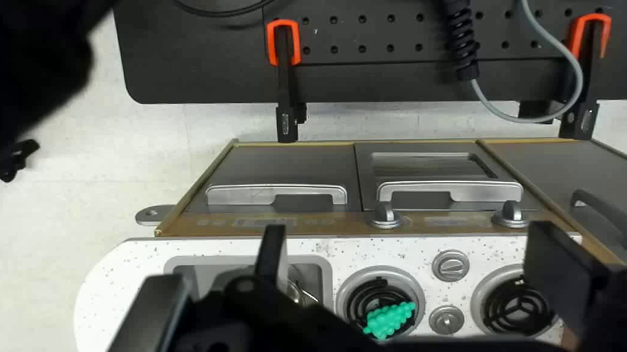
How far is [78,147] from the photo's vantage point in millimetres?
1223

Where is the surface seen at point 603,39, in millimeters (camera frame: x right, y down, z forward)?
(239, -113, 360)

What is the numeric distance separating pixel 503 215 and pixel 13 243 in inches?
53.50

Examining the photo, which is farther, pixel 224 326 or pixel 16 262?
pixel 16 262

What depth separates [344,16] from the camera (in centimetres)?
39.1

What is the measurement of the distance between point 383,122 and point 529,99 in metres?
0.74

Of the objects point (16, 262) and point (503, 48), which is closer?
point (503, 48)

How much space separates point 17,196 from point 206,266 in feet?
2.98

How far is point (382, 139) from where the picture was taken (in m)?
1.15

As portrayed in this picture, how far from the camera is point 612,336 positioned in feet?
0.28

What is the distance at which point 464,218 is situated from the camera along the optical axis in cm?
65.8

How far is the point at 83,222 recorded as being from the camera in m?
1.30

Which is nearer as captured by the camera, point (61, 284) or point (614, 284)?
point (614, 284)

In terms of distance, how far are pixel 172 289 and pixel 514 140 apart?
107.9cm

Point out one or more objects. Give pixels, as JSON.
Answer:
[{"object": "pot", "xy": [295, 291]}]

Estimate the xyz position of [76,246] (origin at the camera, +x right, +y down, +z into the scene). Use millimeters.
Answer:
(-694, 207, 1324)

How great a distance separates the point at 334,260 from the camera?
2.146ft

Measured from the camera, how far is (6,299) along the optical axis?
4.598ft
